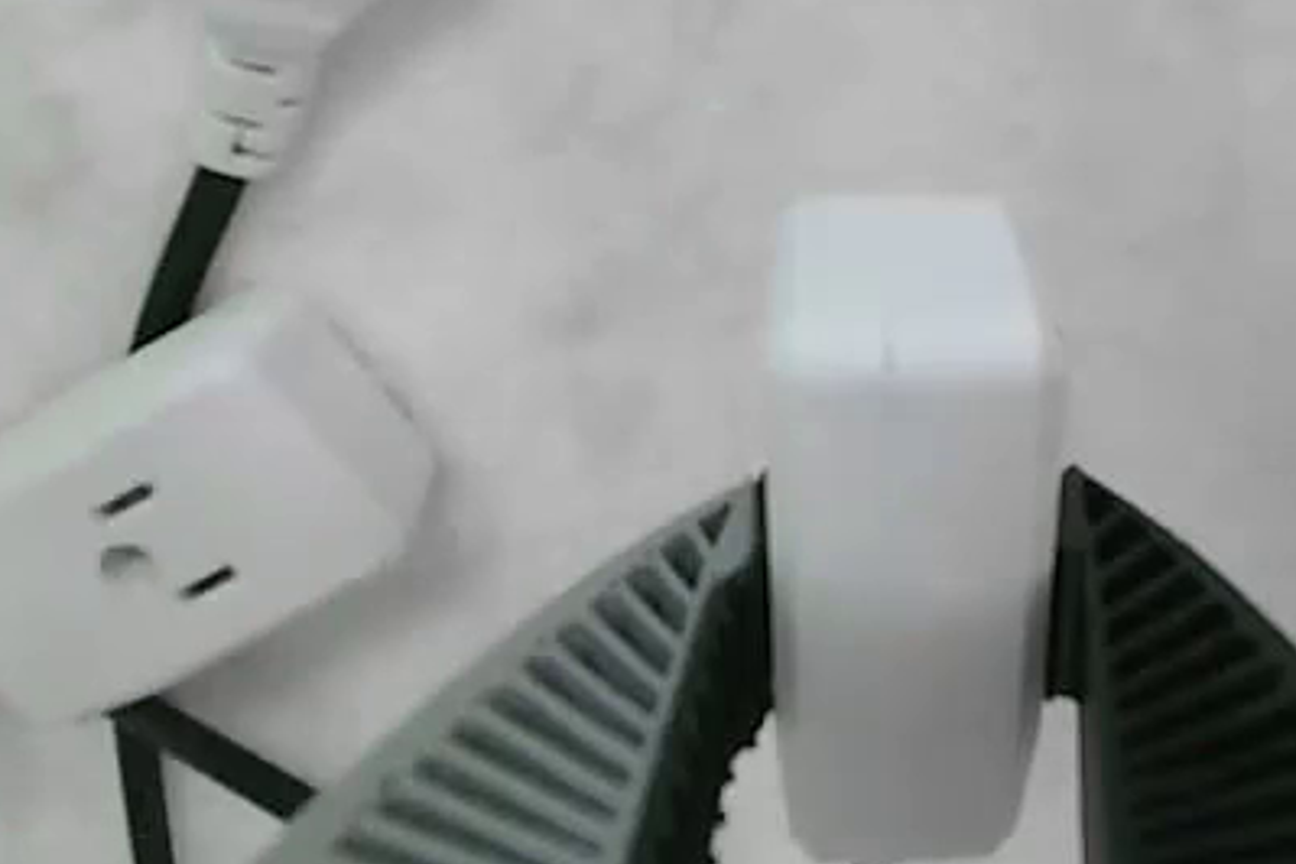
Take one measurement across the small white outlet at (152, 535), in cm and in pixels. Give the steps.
Physical size ≈ 2.9 cm
Endpoints: (70, 394), (222, 655)
Size in the image = √((222 - 70)² + (655 - 394)²) = 302 px
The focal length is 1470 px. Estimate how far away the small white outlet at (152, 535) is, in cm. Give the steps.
Distance from the camera = focal length · physical size / size in the image = 1470 · 2.9 / 302 = 14.1 cm
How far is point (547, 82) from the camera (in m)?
0.14
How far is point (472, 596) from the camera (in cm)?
16.2
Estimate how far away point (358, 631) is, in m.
0.16
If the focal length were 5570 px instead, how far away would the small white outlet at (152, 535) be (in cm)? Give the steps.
Distance from the camera = focal length · physical size / size in the image = 5570 · 2.9 / 302 = 53.5 cm
